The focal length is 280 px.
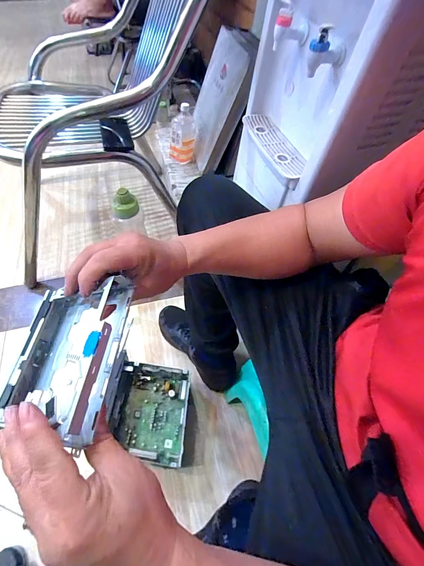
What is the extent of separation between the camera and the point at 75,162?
624 mm

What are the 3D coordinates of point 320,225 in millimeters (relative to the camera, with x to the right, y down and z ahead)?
(138, -79, 381)

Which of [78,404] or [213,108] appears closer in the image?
[78,404]

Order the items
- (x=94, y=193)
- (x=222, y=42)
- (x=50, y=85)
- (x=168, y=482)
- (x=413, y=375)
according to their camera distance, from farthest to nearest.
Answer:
(x=94, y=193)
(x=222, y=42)
(x=50, y=85)
(x=168, y=482)
(x=413, y=375)

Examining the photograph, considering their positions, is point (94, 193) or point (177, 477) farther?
point (94, 193)

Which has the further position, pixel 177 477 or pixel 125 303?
pixel 177 477

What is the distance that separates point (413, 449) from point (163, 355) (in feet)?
1.985

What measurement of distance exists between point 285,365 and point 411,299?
20.6 cm

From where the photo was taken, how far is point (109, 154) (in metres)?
0.654

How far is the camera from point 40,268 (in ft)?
2.818

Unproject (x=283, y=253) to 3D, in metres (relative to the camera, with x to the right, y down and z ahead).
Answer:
(0.092, -0.043, 0.391)

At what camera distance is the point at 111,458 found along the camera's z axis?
0.750 feet

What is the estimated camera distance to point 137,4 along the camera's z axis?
830mm

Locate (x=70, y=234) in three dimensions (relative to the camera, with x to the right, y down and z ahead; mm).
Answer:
(-534, -187, 991)

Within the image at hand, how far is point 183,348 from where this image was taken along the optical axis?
0.756 metres

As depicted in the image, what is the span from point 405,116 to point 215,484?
0.768m

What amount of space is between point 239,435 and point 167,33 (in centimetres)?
134.2

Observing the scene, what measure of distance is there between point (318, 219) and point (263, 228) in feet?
0.230

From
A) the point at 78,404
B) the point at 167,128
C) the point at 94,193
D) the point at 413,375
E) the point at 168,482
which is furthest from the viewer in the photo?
the point at 167,128

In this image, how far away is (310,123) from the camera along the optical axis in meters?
0.487

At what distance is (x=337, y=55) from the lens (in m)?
0.393

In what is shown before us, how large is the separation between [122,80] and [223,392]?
6.141 feet

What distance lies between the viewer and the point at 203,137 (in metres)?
1.074
